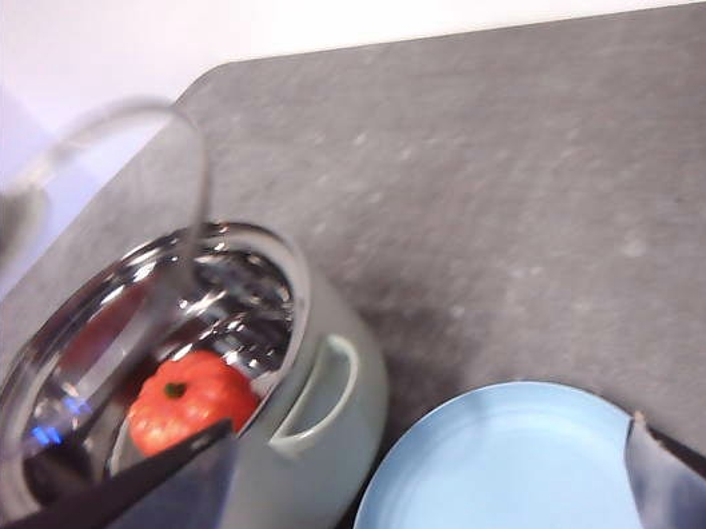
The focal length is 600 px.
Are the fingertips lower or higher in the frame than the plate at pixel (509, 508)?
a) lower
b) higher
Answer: b)
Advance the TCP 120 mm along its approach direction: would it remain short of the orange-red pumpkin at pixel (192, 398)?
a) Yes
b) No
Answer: a)
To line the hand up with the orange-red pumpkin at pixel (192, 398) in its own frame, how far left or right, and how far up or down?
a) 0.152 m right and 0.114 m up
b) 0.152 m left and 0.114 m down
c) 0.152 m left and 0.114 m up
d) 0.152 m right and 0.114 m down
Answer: b)
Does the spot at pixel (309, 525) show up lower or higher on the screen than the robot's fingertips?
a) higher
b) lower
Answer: b)
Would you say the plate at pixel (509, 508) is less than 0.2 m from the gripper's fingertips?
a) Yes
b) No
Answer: b)
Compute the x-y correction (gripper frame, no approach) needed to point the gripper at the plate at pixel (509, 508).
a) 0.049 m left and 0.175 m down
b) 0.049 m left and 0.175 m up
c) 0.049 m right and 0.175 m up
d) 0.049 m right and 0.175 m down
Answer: d)
